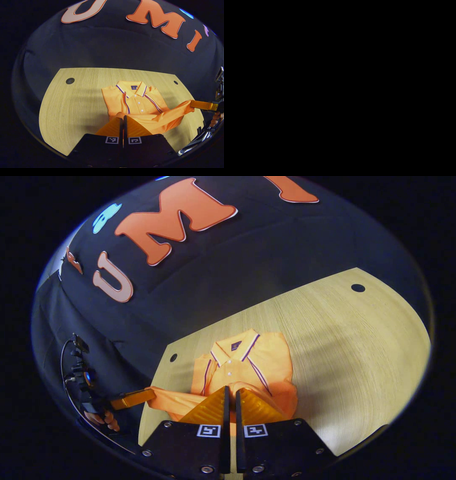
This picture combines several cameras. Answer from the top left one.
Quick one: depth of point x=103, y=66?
approx. 0.475 metres
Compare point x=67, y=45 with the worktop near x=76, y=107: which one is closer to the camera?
the worktop near x=76, y=107
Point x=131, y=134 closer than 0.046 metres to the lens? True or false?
false
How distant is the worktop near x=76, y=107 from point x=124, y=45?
approx. 0.428 metres
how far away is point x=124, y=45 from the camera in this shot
approx. 0.374 metres
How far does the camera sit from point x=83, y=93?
approx. 0.311 metres
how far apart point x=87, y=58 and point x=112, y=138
approx. 0.472 metres
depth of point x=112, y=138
approx. 0.061 metres
